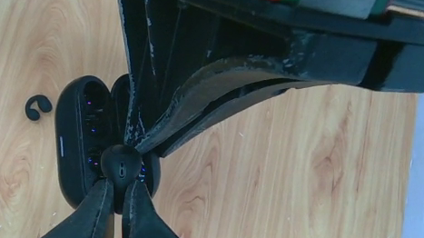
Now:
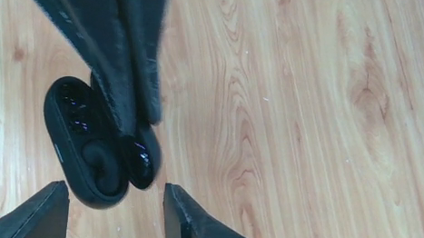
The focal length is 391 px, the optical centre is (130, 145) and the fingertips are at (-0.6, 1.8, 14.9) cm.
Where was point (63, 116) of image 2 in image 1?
[81, 114]
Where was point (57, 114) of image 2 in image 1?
[77, 110]
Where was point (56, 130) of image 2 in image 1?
[70, 125]
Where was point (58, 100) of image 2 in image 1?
[81, 96]
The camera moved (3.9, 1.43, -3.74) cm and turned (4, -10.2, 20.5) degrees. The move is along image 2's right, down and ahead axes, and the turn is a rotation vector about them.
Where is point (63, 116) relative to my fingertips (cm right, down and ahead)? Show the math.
In image 1: (81, 114)
Lens distortion: small
With the camera's turn undone = (81, 114) rotated by (-4, 10.2, -20.5) degrees = (147, 148)
Disparity in x = 147 - 63 = 84 px
Pixels from centre = 147 - 130 = 17 px
Depth = (focal length * move right - pixels from centre * move ahead) / disparity = (391 * 3.9 - 17 * (-3.74)) / 84 = (1524.9 - (-63.58)) / 84 = 1588.48 / 84 = 18.9 cm
Right of the camera = (x - centre x) * depth / focal length = (63 - 130) * 18.9 / 391 = -3.2 cm
Down from the camera = (y - centre y) * depth / focal length = (116 - 145) * 18.9 / 391 = -1.4 cm
From the fingertips = (right, down, depth) - fingertips = (-3.2, -1.4, 18.9) - (-0.6, 1.8, 14.9) = (-2.6, -3.2, 4.0) cm
Between the fingers? no
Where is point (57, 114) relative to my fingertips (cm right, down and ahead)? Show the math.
In image 1: (77, 110)
Lens distortion: small
With the camera's turn undone = (77, 110) rotated by (-4, 10.2, -20.5) degrees = (142, 145)
Disparity in x = 142 - 57 = 85 px
Pixels from centre = 142 - 130 = 12 px
Depth = (focal length * move right - pixels from centre * move ahead) / disparity = (391 * 3.9 - 12 * (-3.74)) / 85 = (1524.9 - (-44.88)) / 85 = 1569.78 / 85 = 18.5 cm
Right of the camera = (x - centre x) * depth / focal length = (57 - 130) * 18.5 / 391 = -3.5 cm
Down from the camera = (y - centre y) * depth / focal length = (114 - 145) * 18.5 / 391 = -1.5 cm
From the fingertips = (right, down, depth) - fingertips = (-3.5, -1.5, 18.5) - (-0.6, 1.8, 14.9) = (-2.9, -3.3, 3.6) cm
Between the fingers? no
